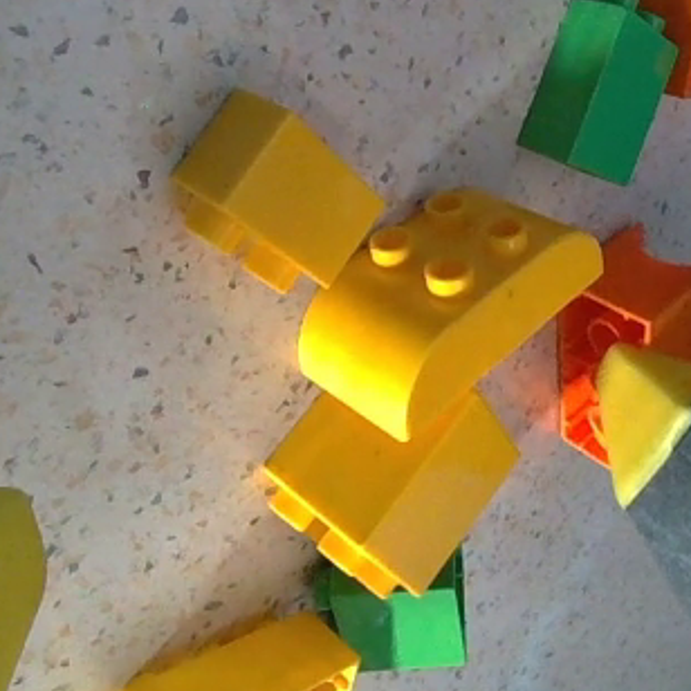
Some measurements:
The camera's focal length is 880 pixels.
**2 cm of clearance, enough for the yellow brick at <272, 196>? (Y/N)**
N

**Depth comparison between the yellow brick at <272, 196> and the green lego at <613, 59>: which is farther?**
That would be the green lego.

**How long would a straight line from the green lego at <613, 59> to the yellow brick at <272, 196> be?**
Close to 0.096 m.

